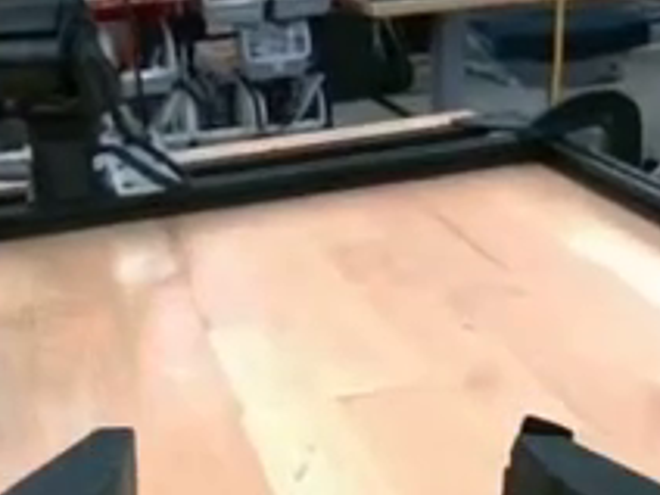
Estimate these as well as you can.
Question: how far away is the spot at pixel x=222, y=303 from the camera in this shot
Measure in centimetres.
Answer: 59.0 centimetres

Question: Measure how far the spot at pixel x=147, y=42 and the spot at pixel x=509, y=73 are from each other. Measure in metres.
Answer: 1.283 metres

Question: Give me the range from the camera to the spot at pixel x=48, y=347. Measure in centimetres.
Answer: 54.0 centimetres

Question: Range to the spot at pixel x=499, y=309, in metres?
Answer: 0.561 metres

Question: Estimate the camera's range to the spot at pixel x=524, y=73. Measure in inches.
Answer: 123.9 inches

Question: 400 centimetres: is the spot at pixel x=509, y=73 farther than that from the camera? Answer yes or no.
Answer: no

